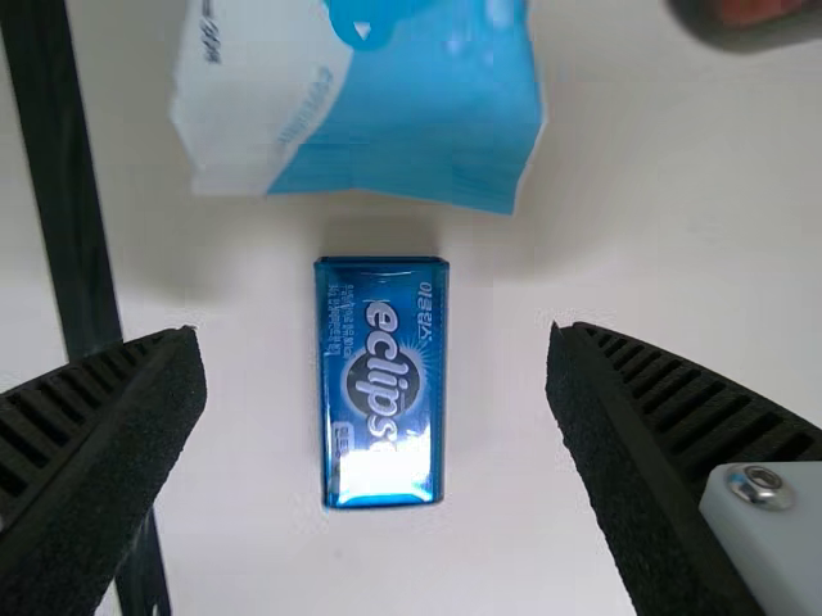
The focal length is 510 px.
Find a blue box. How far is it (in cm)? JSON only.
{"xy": [380, 307], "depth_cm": 14.7}
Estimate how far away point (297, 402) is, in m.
0.172
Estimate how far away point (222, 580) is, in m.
0.183
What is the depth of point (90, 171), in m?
0.150
